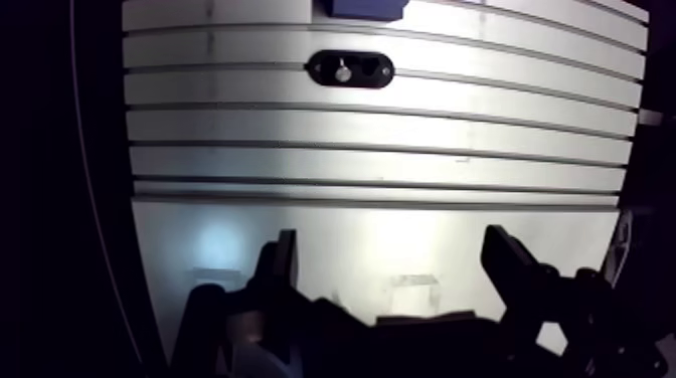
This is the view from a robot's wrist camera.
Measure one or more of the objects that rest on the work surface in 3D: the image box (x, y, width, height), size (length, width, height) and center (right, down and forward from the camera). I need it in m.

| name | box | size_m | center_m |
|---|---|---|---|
| black oval connector plate | [305, 50, 90, 38] | [0.103, 0.043, 0.056] | [0.017, -0.140, 0.435] |

